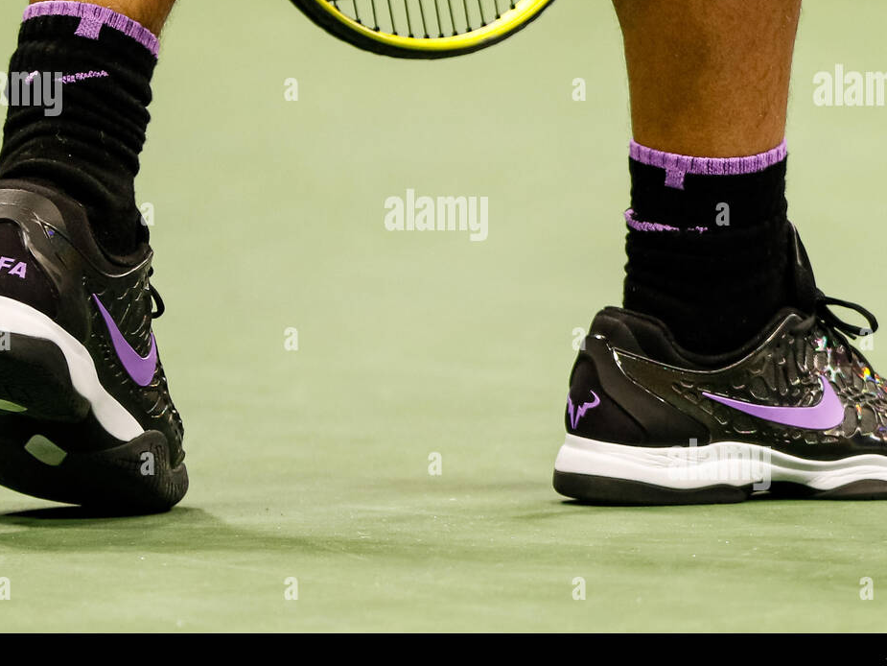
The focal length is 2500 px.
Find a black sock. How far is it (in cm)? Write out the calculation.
Location: (82, 111)
Edges: (65, 1), (105, 249)
Size in pixels = sqrt((105 - 65)**2 + (249 - 1)**2) = 251 px
Real size ~ 15.5 cm
Depth = focal length * real size / size in pixels = 2500 * 15.5 / 251 = 154.4 cm
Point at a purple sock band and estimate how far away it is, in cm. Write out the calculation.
Location: (705, 165)
Edges: (632, 159), (785, 156)
Size in pixels = sqrt((785 - 632)**2 + (159 - 156)**2) = 153 px
Real size ~ 10.5 cm
Depth = focal length * real size / size in pixels = 2500 * 10.5 / 153 = 171.6 cm
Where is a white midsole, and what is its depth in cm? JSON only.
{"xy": [752, 465], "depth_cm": 172.0}
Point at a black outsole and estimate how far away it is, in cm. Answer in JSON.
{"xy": [744, 493], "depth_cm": 172.5}
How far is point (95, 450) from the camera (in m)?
1.590
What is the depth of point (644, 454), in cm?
169.9
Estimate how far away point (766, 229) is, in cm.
173.3
